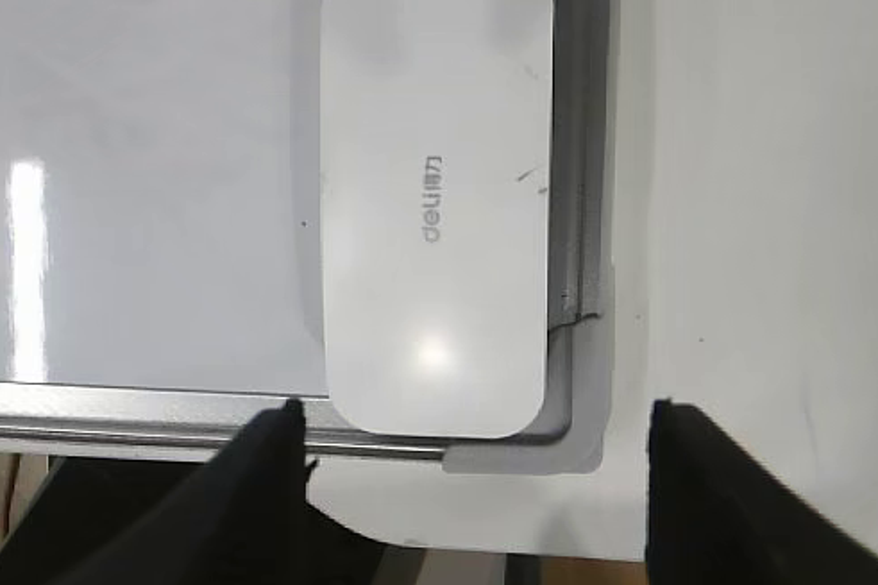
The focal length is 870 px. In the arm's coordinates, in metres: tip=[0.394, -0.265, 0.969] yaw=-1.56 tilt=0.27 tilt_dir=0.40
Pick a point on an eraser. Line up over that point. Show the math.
Eraser: at (435, 188)
Where the gripper would land: (507, 300)
Error right in the picture ≈ -0.020 m
Error up in the picture ≈ 0.029 m
Picture right, in the arm's axes = (cos(yaw), sin(yaw)) = (cos(-1.56), sin(-1.56)) = (0.011, -1.000)
Picture up, in the arm's axes = (-sin(yaw), cos(yaw)) = (1.000, 0.011)
Move = error right × picture right + error up × picture up = -0.020 × (0.011, -1.000) + 0.029 × (1.000, 0.011) = (0.029, 0.020) m
Target = tip + move = (0.394, -0.265) + (0.029, 0.020) = (0.423, -0.245) m
Distance to move = √(0.029² + 0.020²) = 0.035 m
Lined up already (within 0.02 m)? 0.035 ≥ 0.02, so no
